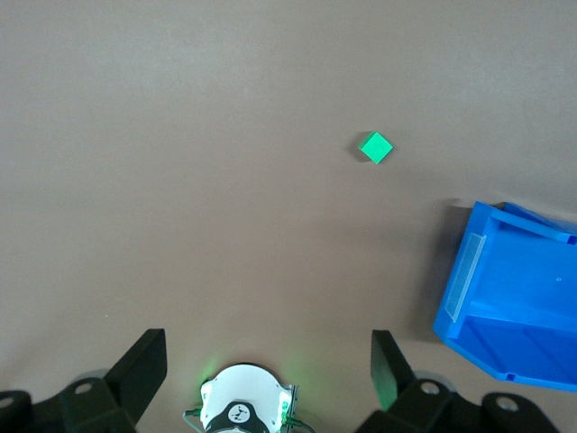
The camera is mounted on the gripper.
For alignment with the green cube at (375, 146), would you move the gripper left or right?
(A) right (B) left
(A) right
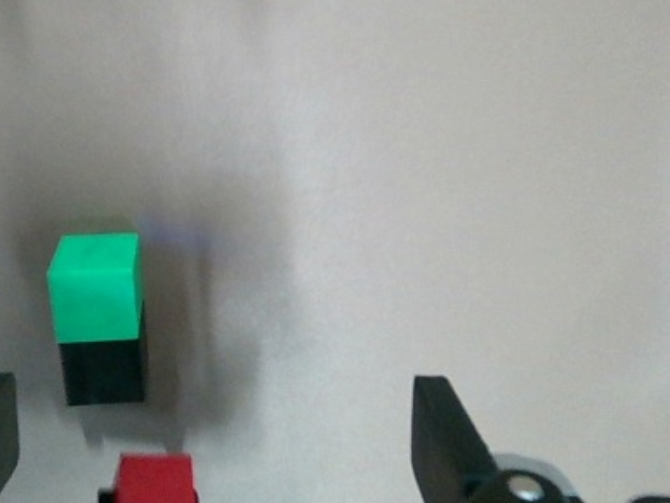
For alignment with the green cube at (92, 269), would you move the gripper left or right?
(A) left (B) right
(A) left
